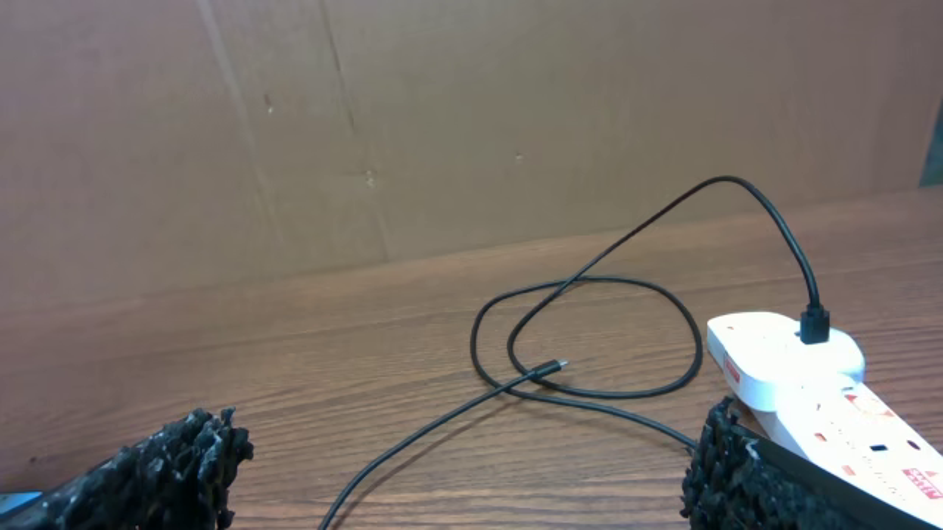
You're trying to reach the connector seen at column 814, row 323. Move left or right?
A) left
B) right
B
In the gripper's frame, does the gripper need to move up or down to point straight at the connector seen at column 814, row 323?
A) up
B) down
B
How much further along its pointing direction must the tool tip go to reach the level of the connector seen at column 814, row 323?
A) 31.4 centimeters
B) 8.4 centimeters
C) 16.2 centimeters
C
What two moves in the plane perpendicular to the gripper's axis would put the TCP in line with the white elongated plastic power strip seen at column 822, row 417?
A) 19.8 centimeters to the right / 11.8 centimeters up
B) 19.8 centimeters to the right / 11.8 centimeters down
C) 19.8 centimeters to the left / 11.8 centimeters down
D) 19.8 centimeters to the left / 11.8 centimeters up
B
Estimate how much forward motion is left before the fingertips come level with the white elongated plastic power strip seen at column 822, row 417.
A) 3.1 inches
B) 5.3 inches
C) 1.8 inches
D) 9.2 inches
B
